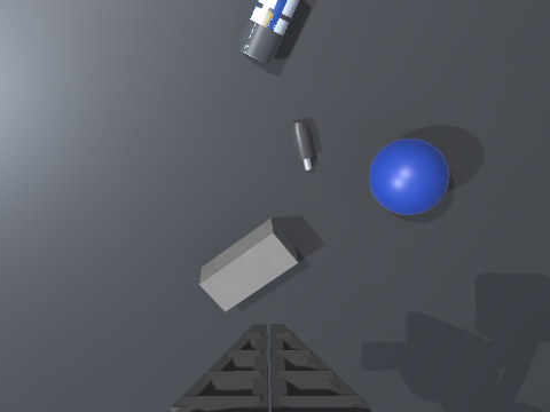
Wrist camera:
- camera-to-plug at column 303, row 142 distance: 37cm
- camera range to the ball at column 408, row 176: 34cm
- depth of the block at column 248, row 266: 39cm
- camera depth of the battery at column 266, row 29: 33cm
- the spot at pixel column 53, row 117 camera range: 36cm
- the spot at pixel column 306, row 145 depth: 37cm
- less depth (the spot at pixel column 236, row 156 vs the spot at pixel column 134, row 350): the spot at pixel column 236, row 156
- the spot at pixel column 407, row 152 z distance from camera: 35cm
